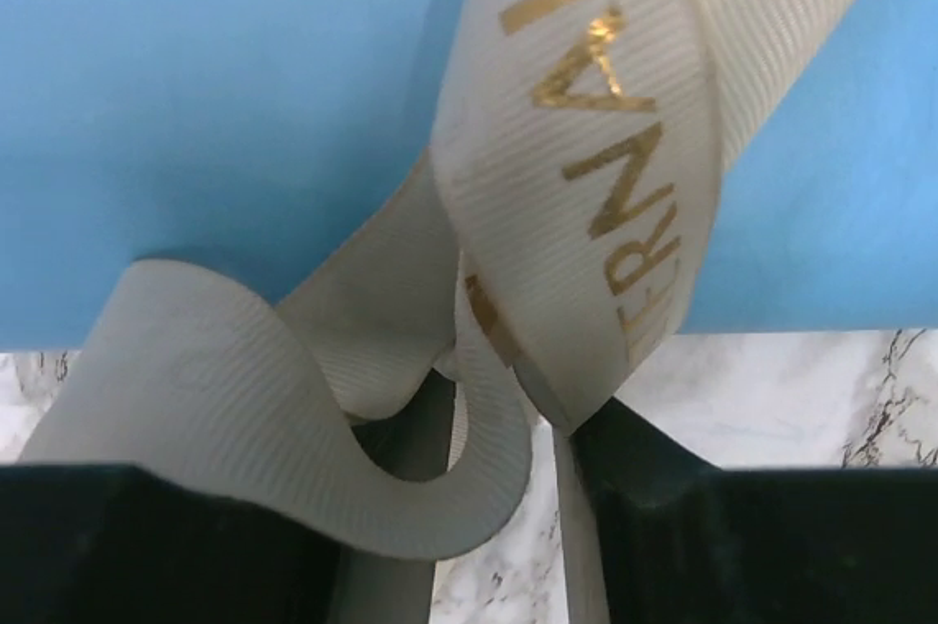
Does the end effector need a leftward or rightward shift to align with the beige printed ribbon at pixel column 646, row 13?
Confirmed: right.
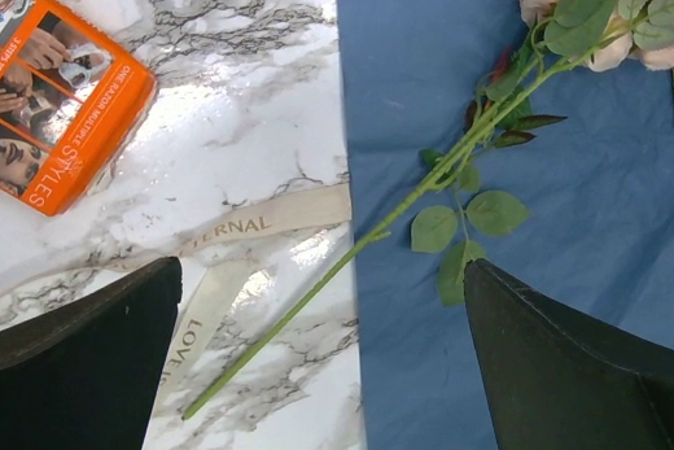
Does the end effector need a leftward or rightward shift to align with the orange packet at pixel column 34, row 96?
Confirmed: left.
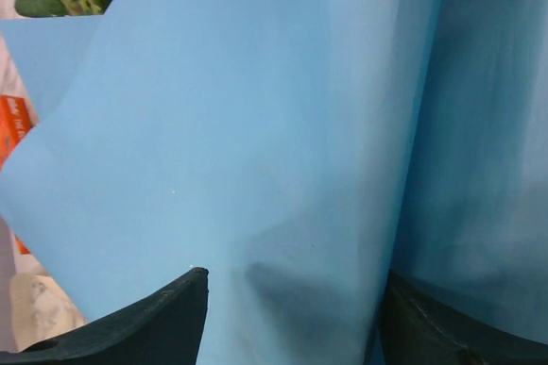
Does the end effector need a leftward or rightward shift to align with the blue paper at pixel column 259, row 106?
Confirmed: left.
